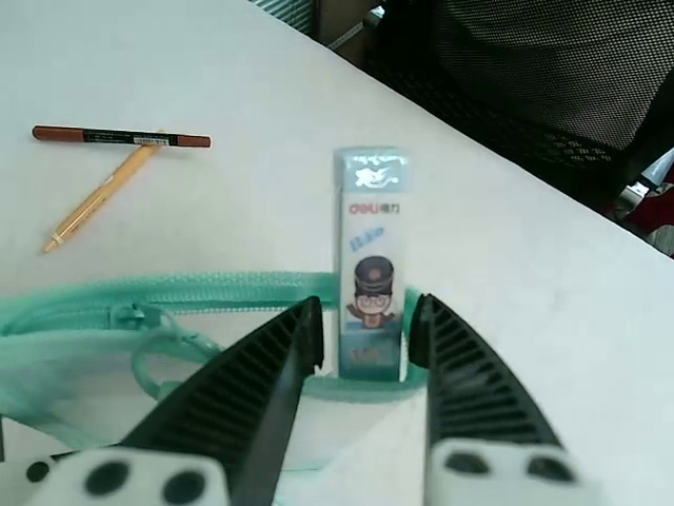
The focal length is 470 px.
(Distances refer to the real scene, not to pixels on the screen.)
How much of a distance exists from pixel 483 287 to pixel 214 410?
31.0cm

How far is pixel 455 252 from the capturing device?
1.257 ft

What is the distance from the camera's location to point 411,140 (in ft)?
1.41

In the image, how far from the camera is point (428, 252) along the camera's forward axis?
1.239 feet

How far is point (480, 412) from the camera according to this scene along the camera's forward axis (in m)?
0.09

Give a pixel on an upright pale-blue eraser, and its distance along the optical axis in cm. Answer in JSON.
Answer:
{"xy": [369, 272], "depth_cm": 13.8}

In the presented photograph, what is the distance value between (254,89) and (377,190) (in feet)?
1.06

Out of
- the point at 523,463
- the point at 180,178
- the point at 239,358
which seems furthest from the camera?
the point at 180,178

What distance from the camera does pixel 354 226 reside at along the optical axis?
0.13m

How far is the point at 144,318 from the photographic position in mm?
159

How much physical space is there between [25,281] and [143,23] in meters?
0.26

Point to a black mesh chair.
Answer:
(548, 74)

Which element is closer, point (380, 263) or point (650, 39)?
point (380, 263)

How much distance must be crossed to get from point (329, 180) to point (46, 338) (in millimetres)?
270

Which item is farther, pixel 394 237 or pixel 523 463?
pixel 394 237

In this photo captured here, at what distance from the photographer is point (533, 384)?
344 millimetres

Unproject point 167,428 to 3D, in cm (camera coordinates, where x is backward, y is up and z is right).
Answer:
(-8.9, -3.3, -3.3)

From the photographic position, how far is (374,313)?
139 mm

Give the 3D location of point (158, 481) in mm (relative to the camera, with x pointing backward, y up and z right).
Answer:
(-75, -36, -30)
